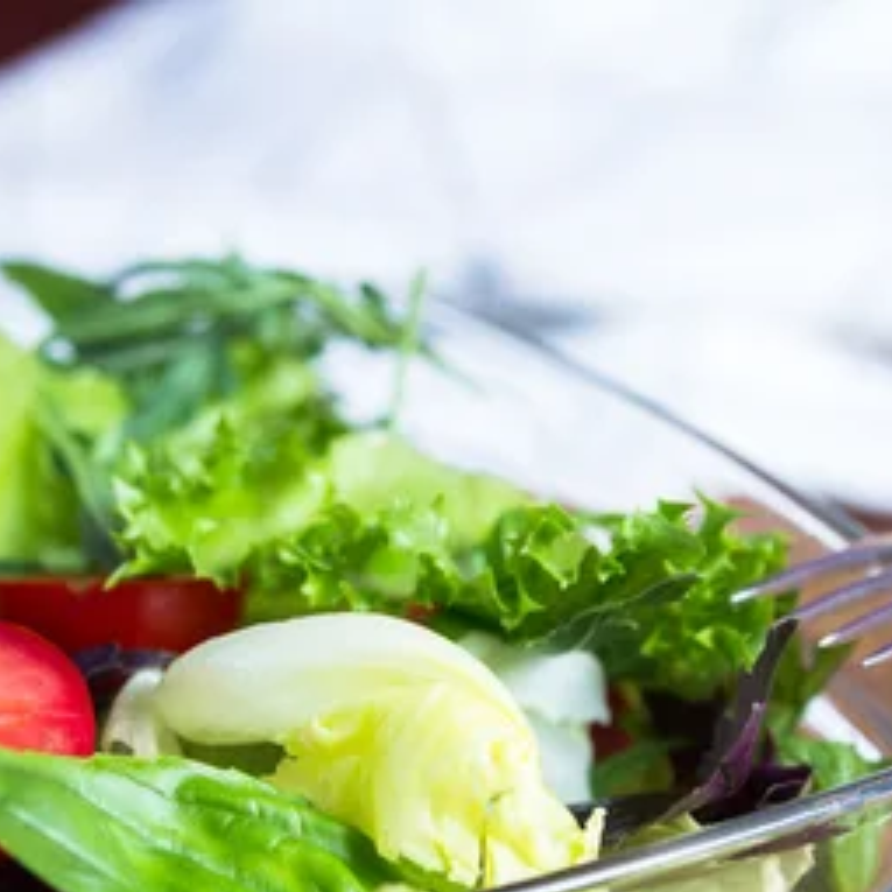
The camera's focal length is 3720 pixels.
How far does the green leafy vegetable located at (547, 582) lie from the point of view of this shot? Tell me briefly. The z-distance from the camera to the green leafy vegetable located at (547, 582) is 45.8cm.
